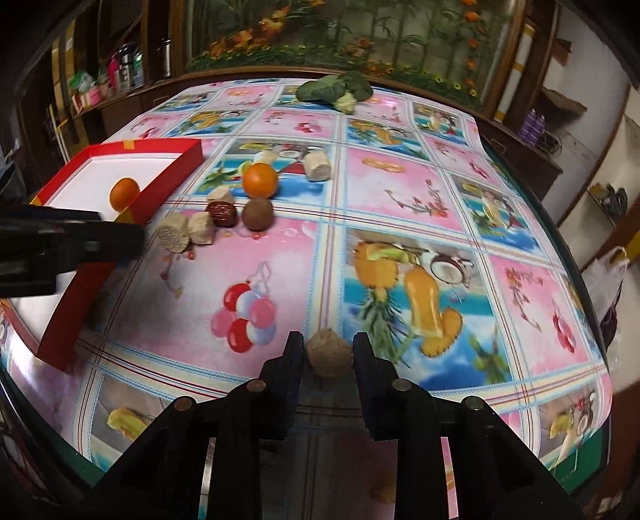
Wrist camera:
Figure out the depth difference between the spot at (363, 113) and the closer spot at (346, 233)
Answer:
8.2 inches
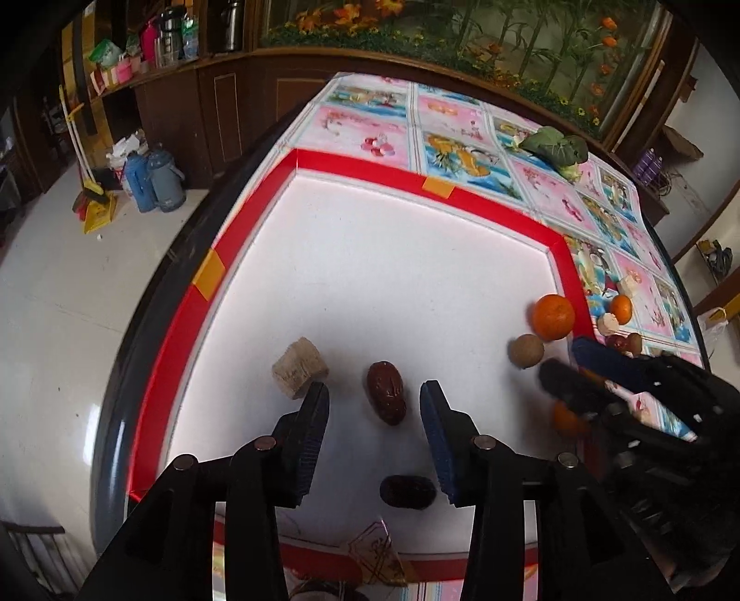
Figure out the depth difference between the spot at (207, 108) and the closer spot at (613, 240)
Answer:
21.2 inches
